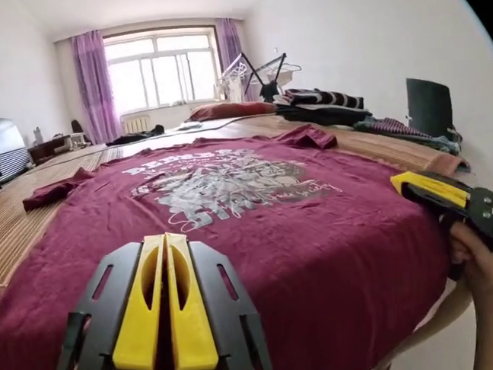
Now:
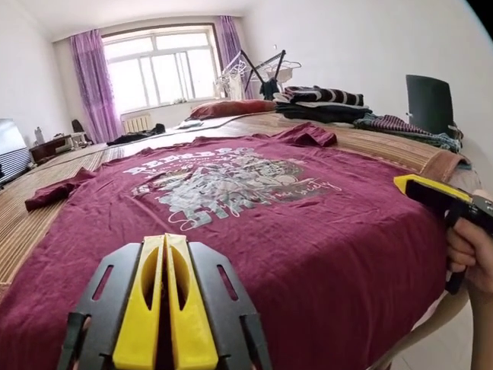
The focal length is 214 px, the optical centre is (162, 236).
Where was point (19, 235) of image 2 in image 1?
[16, 235]
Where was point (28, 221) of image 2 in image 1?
[26, 221]
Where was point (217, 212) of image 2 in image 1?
[218, 213]
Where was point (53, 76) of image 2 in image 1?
[53, 76]
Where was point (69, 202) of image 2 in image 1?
[67, 202]
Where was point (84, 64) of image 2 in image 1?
[85, 64]
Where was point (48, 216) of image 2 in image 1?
[46, 216]
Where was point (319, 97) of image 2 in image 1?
[319, 100]
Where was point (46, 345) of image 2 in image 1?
[43, 348]
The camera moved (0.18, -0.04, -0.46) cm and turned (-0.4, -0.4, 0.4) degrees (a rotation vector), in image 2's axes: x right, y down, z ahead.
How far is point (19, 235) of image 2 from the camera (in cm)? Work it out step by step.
Match in image 1: (16, 235)
Lens distortion: too large to triangulate
Estimated depth ≈ 35.2 cm
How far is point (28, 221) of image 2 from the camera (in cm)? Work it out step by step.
Match in image 1: (26, 221)
Lens distortion: too large to triangulate
Estimated depth ≈ 41.5 cm
